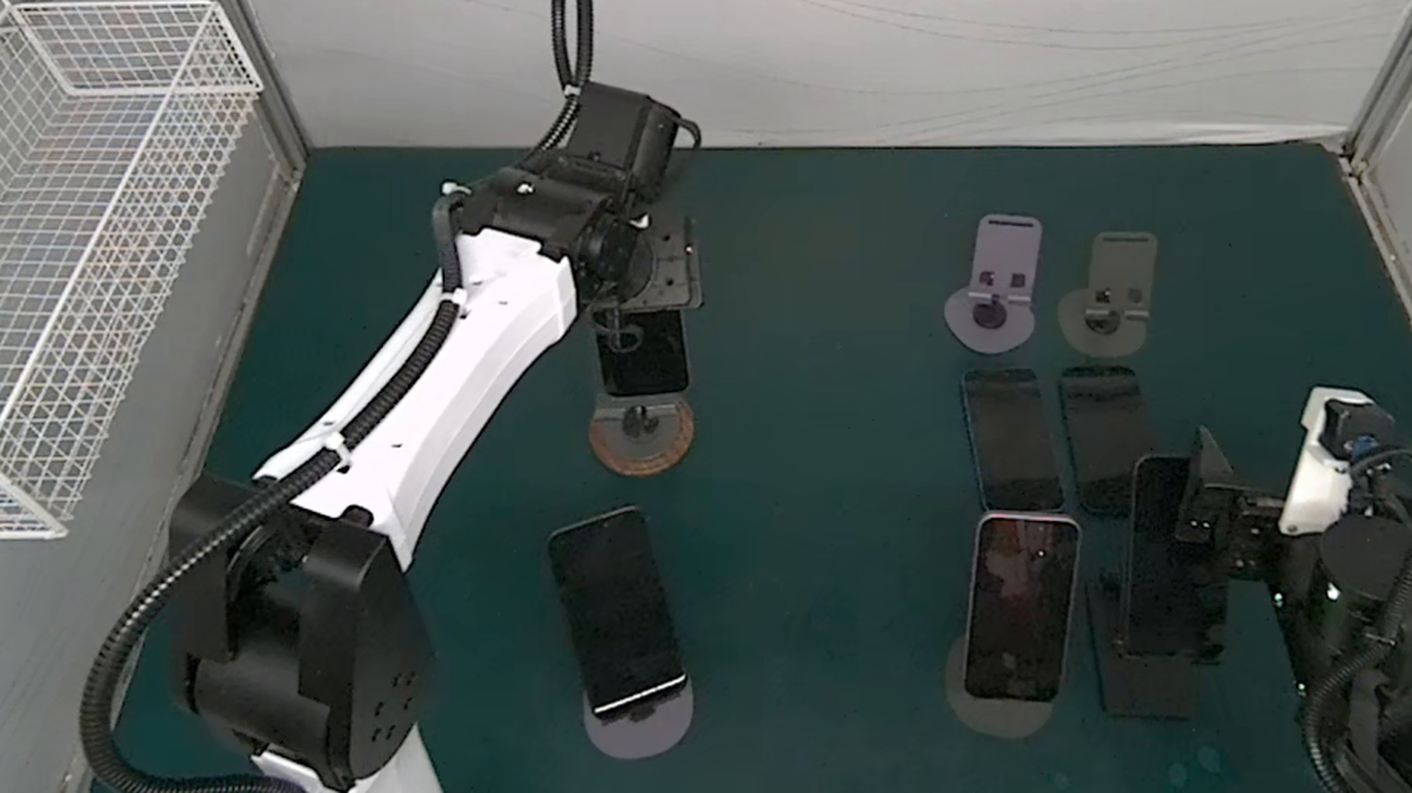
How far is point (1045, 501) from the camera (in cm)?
96.7
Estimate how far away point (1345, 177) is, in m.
1.25
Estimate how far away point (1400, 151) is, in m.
1.24
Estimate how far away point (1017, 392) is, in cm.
103.7
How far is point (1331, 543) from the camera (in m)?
0.60
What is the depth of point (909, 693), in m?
0.87
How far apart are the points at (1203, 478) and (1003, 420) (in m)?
0.31
